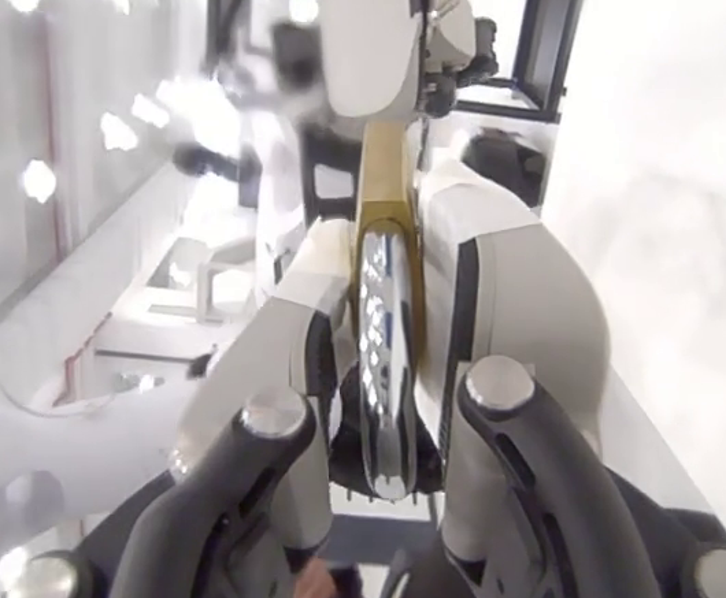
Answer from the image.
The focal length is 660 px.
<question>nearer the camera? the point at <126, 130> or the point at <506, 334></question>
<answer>The point at <506, 334>.</answer>
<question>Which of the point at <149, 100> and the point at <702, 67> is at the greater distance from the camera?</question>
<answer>The point at <149, 100>.</answer>
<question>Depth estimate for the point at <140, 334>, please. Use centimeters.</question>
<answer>Approximately 584.5 centimeters.</answer>
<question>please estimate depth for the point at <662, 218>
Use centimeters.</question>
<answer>Approximately 38.3 centimeters.</answer>
